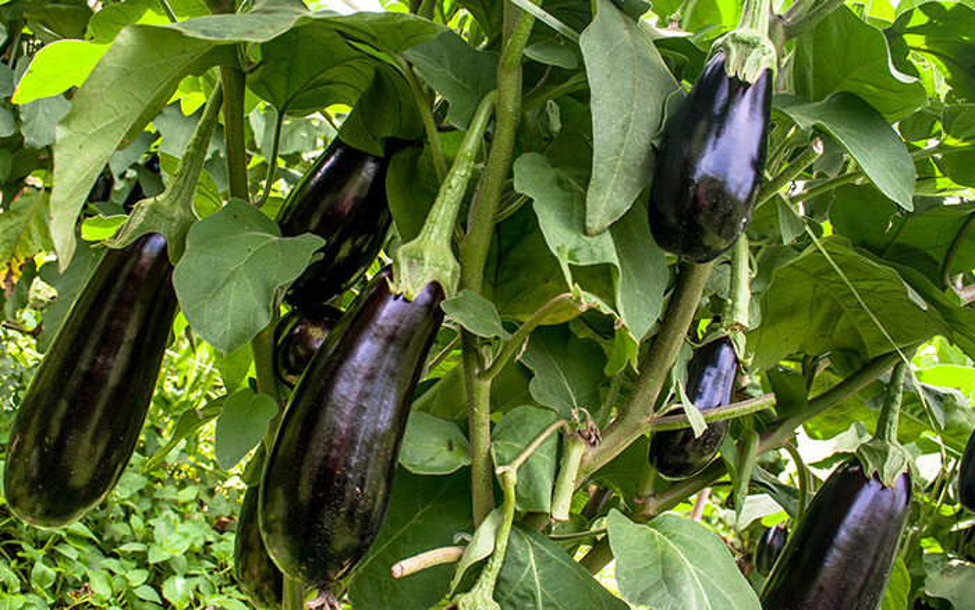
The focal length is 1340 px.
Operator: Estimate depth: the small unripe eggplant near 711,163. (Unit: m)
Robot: 0.779
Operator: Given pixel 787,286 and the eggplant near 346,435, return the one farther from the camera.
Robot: pixel 787,286
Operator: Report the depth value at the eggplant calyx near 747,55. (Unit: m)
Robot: 0.809
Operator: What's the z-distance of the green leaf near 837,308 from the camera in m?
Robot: 1.128
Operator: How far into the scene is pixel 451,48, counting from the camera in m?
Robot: 0.919
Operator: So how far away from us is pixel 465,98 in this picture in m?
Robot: 0.909
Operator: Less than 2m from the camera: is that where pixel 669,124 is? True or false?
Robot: True.
